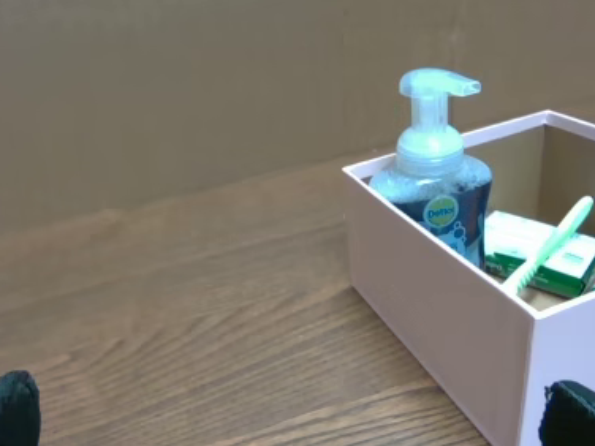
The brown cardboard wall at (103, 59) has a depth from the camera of 526 mm.
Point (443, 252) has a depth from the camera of 266 mm.
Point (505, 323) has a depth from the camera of 230 mm.
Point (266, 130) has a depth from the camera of 610 mm.
